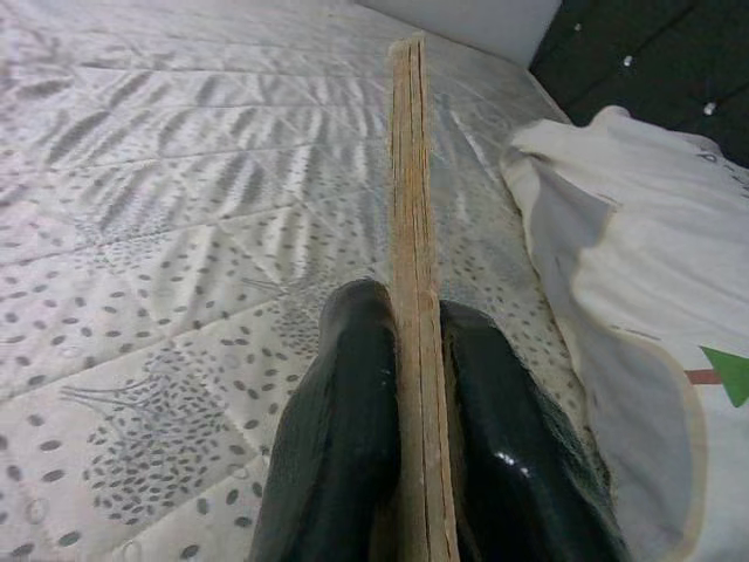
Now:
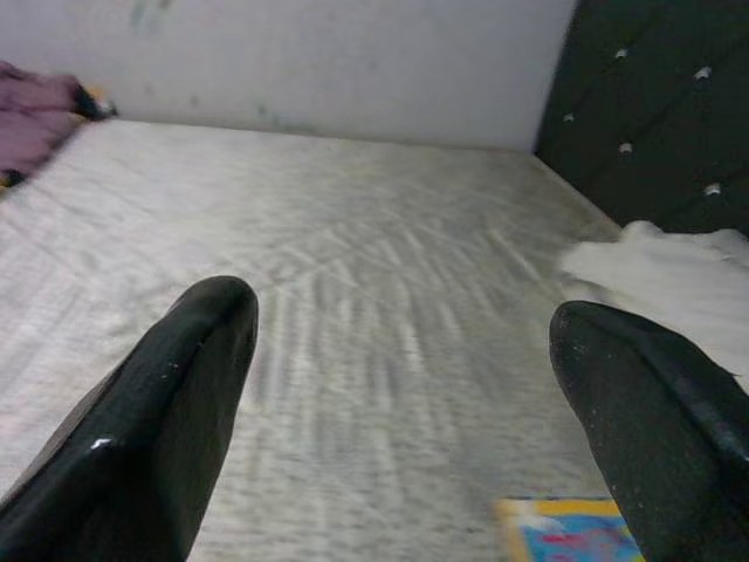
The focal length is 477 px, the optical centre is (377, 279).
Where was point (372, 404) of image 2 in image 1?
[211, 201]
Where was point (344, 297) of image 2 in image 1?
[238, 104]
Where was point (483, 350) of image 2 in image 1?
[386, 198]
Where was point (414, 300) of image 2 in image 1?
[325, 133]
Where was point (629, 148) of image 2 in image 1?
[629, 62]
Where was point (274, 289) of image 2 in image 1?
[150, 70]
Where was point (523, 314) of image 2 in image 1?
[452, 184]
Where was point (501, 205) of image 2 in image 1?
[473, 95]
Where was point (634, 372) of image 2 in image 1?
on the gripper
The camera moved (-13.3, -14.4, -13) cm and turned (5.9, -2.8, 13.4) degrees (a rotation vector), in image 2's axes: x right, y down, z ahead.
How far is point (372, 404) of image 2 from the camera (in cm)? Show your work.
Match in image 1: (211, 201)
Lens distortion: small
Corrected for the turn = (211, 201) rotated by (-5.9, 2.8, -13.4) degrees = (230, 288)
Shift in x = 230 - 372 = -142 px
Pixels from centre = 230 - 377 = -147 px
Depth = (focal length × move right - pixels from centre × move ahead) / shift = (477 × (-13.3) - (-147) × (-13)) / (-142) = (-6344.1 - 1911) / (-142) = -8255.1 / (-142) = 58.1 cm
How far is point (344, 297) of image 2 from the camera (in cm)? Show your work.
Match in image 1: (238, 104)
Lens distortion: small
Corrected for the turn = (238, 104) rotated by (-5.9, 2.8, -13.4) degrees = (237, 192)
Shift in x = 237 - 344 = -107 px
Pixels from centre = 237 - 377 = -140 px
Depth = (focal length × move right - pixels from centre × move ahead) / shift = (477 × (-13.3) - (-140) × (-13)) / (-107) = (-6344.1 - 1820) / (-107) = -8164.1 / (-107) = 76.3 cm
